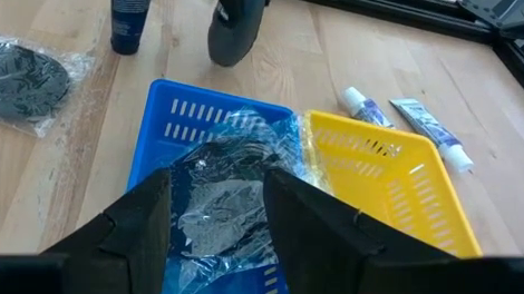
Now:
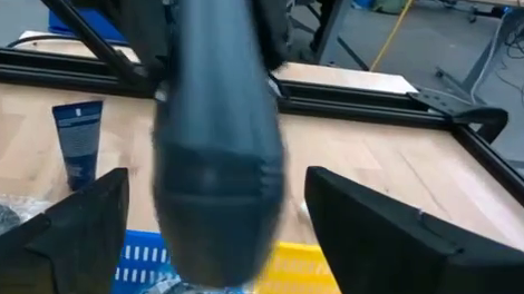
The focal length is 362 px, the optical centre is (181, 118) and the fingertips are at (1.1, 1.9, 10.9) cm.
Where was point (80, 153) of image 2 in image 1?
[132, 9]
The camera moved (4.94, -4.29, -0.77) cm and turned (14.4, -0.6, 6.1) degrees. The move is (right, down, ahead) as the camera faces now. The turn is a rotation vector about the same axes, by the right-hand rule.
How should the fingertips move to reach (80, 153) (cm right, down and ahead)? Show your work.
Same point in image 1: (132, 9)
Lens distortion: small
Without the rotation = (132, 9) rotated by (-14.4, 0.6, -6.1) degrees = (132, 108)
Disparity in x = 132 − 80 = 52 px
Pixels from centre = 132 − 181 = -49 px
Depth = (focal length × move right − pixels from centre × move ahead) / disparity = (362 × 4.94 − (-49) × (-0.77)) / 52 = (1788.28 − 37.73) / 52 = 1750.55 / 52 = 33.7 cm
Right of the camera = (x − centre x) × depth / focal length = (80 − 181) × 33.7 / 362 = -9.4 cm
Down from the camera = (y − centre y) × depth / focal length = (153 − 118) × 33.7 / 362 = 3.3 cm
Offset = (right, down, depth) − fingertips = (-9.4, 3.3, 33.7) − (1.1, 1.9, 10.9) = (-10.5, 1.4, 22.8) cm
Between the fingers? no
